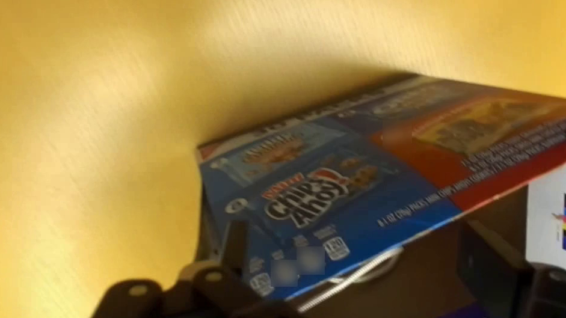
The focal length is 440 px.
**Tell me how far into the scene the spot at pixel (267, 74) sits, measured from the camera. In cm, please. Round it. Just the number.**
40

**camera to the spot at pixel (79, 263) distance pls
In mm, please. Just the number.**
427

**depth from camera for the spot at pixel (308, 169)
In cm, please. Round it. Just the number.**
29

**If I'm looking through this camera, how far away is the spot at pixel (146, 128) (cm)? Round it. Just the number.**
40

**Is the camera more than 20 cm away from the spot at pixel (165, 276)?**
yes

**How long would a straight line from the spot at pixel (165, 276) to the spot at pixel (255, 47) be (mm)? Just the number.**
249

